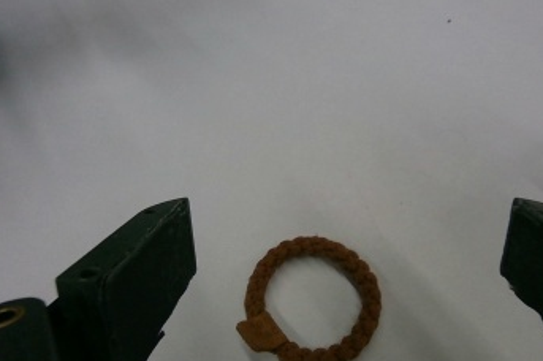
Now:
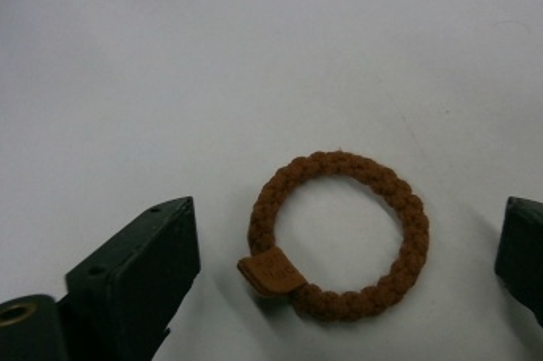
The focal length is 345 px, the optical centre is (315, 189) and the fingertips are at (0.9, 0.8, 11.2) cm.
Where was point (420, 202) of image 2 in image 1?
[375, 279]
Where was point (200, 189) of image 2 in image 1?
[207, 260]
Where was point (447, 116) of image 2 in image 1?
[400, 207]
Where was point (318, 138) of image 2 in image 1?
[301, 224]
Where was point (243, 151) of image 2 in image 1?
[242, 232]
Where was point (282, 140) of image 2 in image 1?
[272, 223]
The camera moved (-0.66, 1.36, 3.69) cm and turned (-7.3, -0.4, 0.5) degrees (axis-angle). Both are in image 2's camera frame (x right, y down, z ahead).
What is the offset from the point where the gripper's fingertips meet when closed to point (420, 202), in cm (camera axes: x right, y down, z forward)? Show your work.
Same point in image 1: (375, 279)
Lens distortion: small
Without the rotation = (375, 279) rotated by (7.3, 0.4, -0.5) degrees = (377, 233)
Parallax in x = 377 − 420 = -43 px
Pixels from centre = 377 − 315 = 62 px
Depth = (focal length × move right − pixels from centre × move ahead) / parallax = (345 × (-0.66) − 62 × 3.69) / (-43) = (-227.7 − 228.78) / (-43) = -456.48 / (-43) = 10.6 cm
Right of the camera = (x − centre x) × depth / focal length = (420 − 315) × 10.6 / 345 = 3.2 cm
Down from the camera = (y − centre y) × depth / focal length = (202 − 189) × 10.6 / 345 = 0.4 cm
Offset = (right, down, depth) − fingertips = (3.2, 0.4, 10.6) − (0.9, 0.8, 11.2) = (2.3, -0.4, -0.6) cm
Would closing now pinch that exact spot? maybe
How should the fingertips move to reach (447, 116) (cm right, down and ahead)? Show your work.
Same point in image 1: (400, 207)
Lens distortion: small
Without the rotation = (400, 207) rotated by (7.3, 0.4, -0.5) degrees = (403, 162)
Parallax in y = 162 − 116 = 46 px
Pixels from centre = 162 − 189 = -27 px
Depth = (focal length × move down − pixels from centre × move ahead) / parallax = (345 × 1.36 − (-27) × 3.69) / 46 = (469.2 − (-99.63)) / 46 = 568.83 / 46 = 12.4 cm
Right of the camera = (x − centre x) × depth / focal length = (447 − 315) × 12.4 / 345 = 4.7 cm
Down from the camera = (y − centre y) × depth / focal length = (116 − 189) × 12.4 / 345 = -2.6 cm
Offset = (right, down, depth) − fingertips = (4.7, -2.6, 12.4) − (0.9, 0.8, 11.2) = (3.8, -3.4, 1.2) cm
Would closing now pinch that exact spot? no
